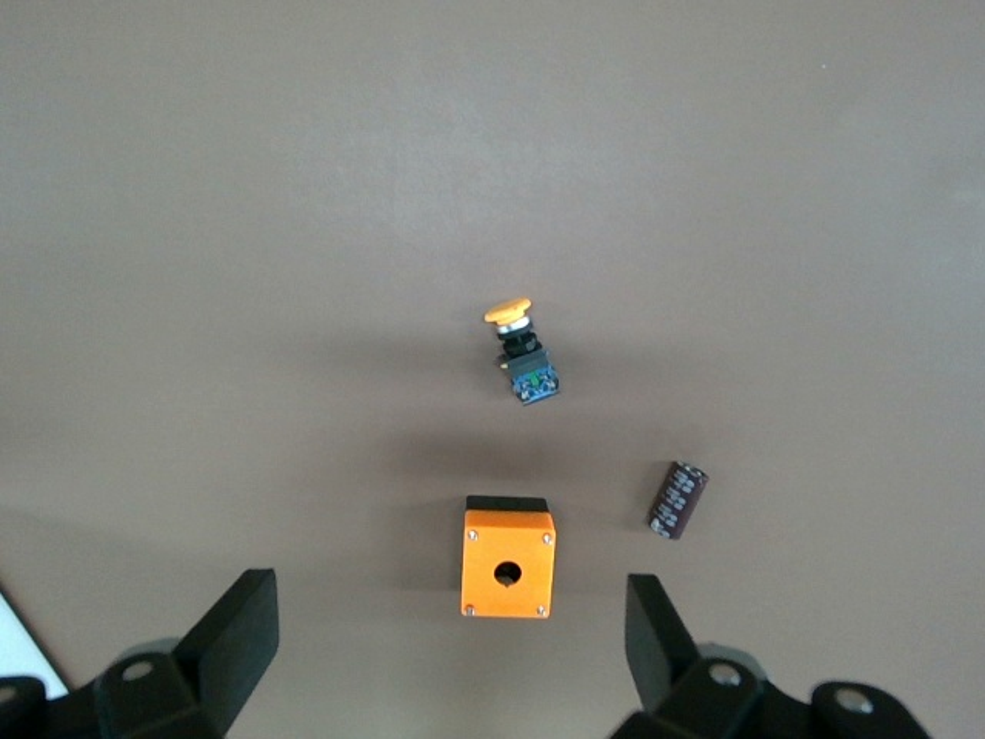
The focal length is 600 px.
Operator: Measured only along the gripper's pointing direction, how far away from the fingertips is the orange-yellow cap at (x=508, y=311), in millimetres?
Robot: The orange-yellow cap at (x=508, y=311) is 308 millimetres ahead.
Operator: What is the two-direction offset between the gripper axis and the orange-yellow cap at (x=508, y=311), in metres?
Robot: Shift 0.023 metres right and 0.071 metres up.
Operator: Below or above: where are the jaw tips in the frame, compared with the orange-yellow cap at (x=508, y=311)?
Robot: In the frame, the jaw tips are below the orange-yellow cap at (x=508, y=311).
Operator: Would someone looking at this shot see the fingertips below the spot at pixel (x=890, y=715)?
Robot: No.
